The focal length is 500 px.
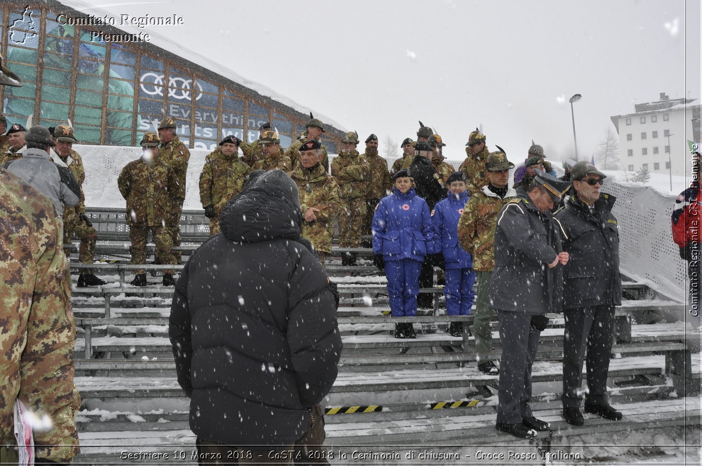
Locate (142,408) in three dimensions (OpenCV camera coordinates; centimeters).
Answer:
(-185, 156, 444)

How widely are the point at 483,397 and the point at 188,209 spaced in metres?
10.9

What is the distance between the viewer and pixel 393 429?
4191 mm

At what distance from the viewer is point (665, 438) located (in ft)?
15.1

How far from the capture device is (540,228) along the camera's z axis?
436cm

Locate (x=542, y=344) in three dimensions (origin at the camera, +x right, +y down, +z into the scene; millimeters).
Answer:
(2430, 1416, 6336)

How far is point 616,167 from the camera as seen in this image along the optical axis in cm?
6831

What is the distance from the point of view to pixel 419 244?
20.5 feet

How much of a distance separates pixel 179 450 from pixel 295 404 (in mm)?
2072

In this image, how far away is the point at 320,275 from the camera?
2.21 m

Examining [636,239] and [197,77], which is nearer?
[636,239]

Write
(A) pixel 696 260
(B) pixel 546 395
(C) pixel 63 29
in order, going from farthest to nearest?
1. (C) pixel 63 29
2. (A) pixel 696 260
3. (B) pixel 546 395

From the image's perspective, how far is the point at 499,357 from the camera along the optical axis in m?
5.18

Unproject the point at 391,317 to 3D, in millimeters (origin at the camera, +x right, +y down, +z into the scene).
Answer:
(435, 912, 5422)

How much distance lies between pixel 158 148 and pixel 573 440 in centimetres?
745

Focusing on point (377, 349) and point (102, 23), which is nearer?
point (377, 349)

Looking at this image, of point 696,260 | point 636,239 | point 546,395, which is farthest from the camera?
point 636,239

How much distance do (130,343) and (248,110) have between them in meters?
18.1

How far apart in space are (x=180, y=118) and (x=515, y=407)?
1971 centimetres

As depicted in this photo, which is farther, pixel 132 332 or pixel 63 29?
pixel 63 29

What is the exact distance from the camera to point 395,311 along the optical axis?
616 centimetres

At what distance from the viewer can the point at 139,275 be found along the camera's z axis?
741 centimetres

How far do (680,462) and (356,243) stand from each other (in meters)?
5.91
